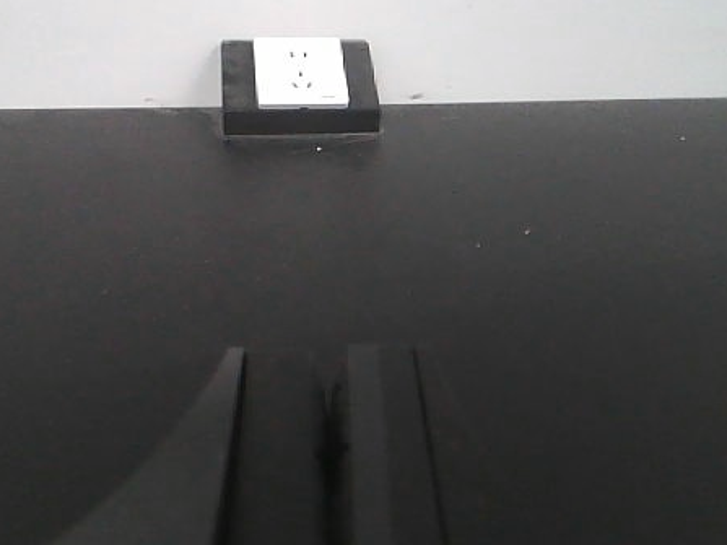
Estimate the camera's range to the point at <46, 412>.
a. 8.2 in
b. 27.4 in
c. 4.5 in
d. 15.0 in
d. 15.0 in
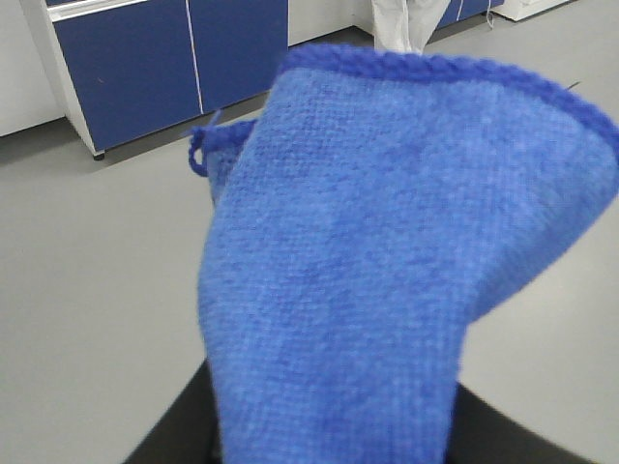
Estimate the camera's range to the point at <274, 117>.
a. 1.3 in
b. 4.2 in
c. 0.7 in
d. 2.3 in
b. 4.2 in
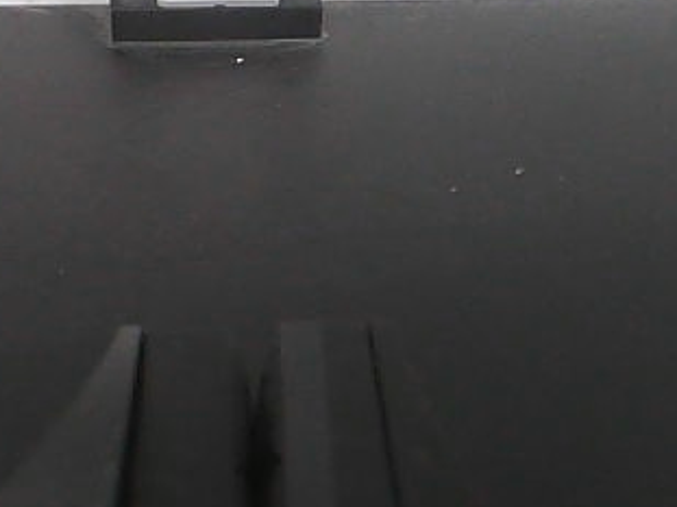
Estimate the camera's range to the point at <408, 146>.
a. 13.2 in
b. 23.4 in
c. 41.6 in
b. 23.4 in
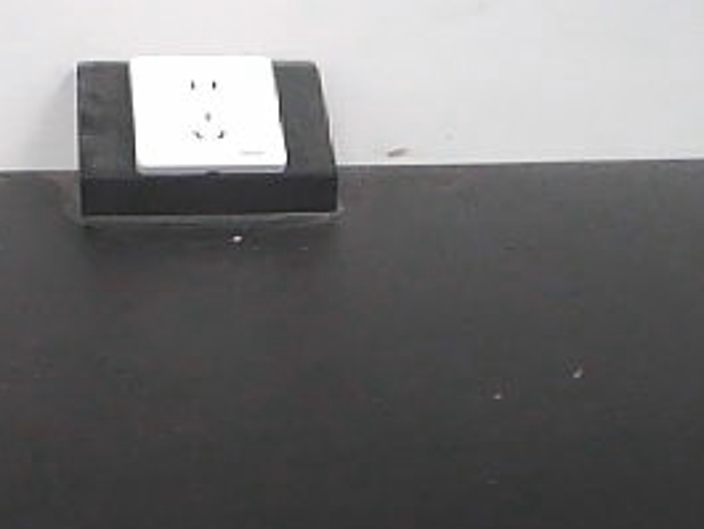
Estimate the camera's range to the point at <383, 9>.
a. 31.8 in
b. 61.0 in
a. 31.8 in
